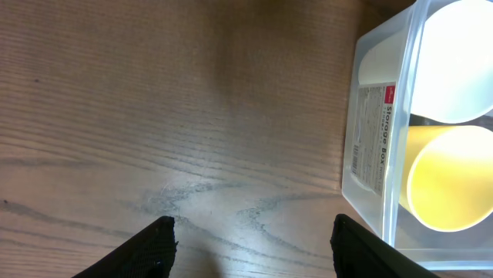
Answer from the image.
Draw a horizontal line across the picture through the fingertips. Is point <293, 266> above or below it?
In the picture, point <293, 266> is below the fingertips.
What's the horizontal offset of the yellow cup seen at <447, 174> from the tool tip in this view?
My estimate is 16.4 cm to the right.
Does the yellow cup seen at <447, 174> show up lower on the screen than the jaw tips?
No.
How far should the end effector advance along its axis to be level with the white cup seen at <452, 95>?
Approximately 9.8 cm.
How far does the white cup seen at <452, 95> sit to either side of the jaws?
I'd say 14.3 cm to the right.
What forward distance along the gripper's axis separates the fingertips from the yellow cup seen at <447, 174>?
Approximately 9.9 cm.
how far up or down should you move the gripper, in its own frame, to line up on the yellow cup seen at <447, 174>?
Go 4.3 cm down.
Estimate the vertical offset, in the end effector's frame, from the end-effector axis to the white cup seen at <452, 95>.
2.4 cm up.
